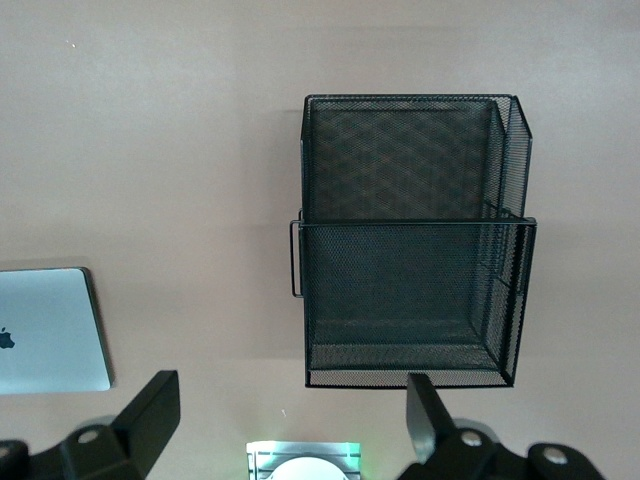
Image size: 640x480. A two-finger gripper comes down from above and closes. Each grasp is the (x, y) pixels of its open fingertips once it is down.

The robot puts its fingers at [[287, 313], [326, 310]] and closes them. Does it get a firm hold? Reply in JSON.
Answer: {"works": true}

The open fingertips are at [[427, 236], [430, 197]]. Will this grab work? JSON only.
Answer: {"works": true}

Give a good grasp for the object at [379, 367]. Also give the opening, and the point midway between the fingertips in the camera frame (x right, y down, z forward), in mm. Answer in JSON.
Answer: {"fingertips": [[430, 238], [436, 196]], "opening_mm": 47, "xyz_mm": [122, -26, 424]}

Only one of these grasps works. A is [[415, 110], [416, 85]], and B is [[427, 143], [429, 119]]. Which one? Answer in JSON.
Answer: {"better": "A", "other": "misses"}

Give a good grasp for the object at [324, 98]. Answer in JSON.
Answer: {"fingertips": [[401, 87], [401, 109]]}

